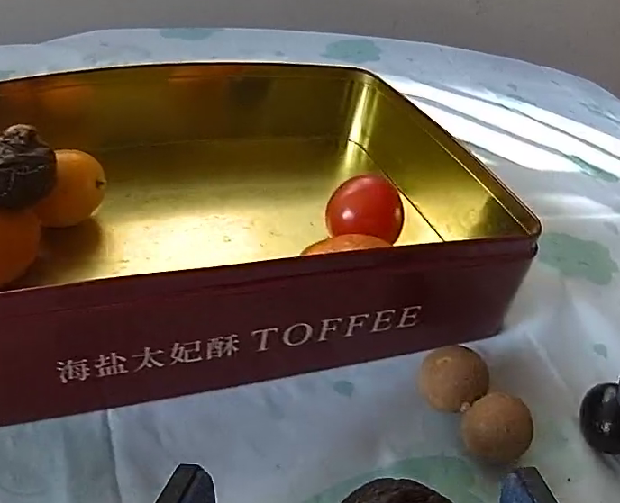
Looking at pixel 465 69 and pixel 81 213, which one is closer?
pixel 81 213

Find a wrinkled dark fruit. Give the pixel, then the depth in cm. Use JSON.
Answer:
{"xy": [10, 166], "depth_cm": 18.1}

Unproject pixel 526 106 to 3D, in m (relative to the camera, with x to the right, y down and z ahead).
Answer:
(0.205, -0.145, 0.495)

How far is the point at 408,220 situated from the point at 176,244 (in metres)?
0.117

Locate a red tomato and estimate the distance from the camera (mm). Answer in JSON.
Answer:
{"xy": [364, 206], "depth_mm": 208}

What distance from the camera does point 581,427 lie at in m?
0.179

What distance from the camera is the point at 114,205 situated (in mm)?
254

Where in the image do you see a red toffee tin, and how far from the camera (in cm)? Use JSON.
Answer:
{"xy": [207, 340], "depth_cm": 16.3}

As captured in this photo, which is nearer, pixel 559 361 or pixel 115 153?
pixel 559 361

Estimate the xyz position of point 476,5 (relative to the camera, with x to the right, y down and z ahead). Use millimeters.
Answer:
(219, -347, 690)

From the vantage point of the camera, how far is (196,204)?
0.265 meters

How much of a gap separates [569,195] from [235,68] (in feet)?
0.753

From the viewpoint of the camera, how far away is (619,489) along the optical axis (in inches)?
6.37

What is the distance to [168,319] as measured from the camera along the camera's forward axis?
153 mm

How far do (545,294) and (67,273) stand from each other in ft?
0.706

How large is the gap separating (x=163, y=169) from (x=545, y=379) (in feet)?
0.698

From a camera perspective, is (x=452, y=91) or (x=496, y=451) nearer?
(x=496, y=451)

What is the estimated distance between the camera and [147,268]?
22.2cm

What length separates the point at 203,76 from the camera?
0.290 metres

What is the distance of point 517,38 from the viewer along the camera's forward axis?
0.737m
